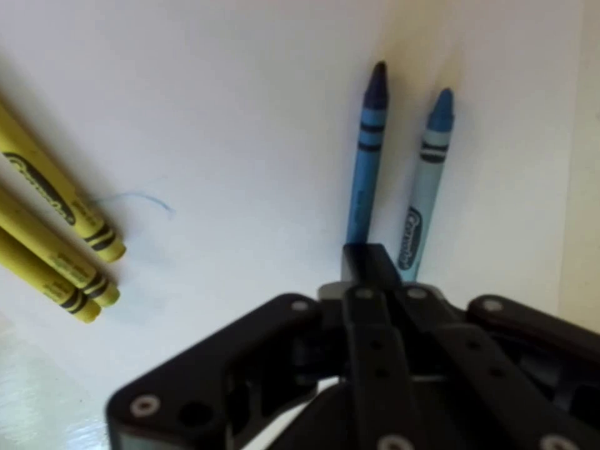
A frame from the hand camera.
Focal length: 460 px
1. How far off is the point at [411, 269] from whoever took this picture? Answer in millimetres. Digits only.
184
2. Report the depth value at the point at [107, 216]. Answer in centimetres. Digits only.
15.1
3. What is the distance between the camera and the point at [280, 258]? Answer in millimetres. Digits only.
175
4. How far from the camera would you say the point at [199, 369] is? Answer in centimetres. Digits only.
9.4
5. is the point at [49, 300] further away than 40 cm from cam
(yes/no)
No.
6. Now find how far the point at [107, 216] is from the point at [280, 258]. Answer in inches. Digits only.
2.5
